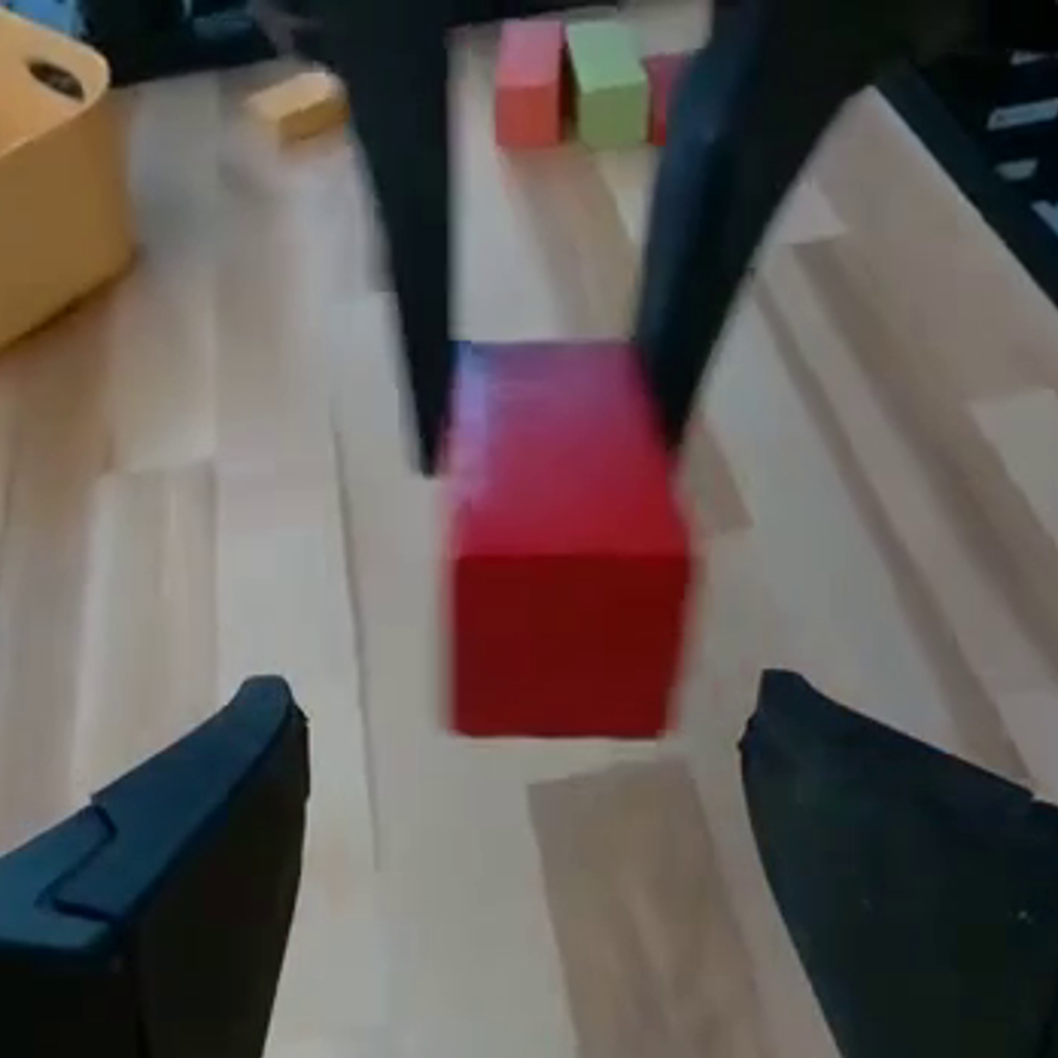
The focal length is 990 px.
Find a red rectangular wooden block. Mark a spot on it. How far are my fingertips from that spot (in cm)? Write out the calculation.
Where the fingertips would meet: pixel (523, 729), depth ≈ 11.0 cm
Red rectangular wooden block: pixel (567, 521), depth ≈ 11.5 cm
Forward = object depth - fingertip depth = 11.5 - 11.0 = 0.5 cm
Right of the fingertips ≈ 0.6 cm
Down from the fingertips ≈ -2.3 cm
Distance = sqrt(forward^2 + right^2 + down^2) = sqrt(0.5^2 + 0.6^2 + (-2.3)^2) = 2.4 cm
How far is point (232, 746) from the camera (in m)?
0.086
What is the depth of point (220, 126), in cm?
50.3
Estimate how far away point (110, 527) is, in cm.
34.8
